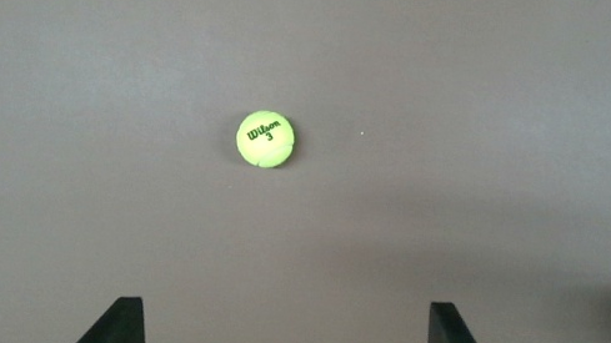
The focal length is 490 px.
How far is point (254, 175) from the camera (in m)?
0.624
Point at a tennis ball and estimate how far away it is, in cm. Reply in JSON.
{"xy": [265, 137], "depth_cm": 56.2}
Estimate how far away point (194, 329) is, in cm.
62.6
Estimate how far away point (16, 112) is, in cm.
61.0
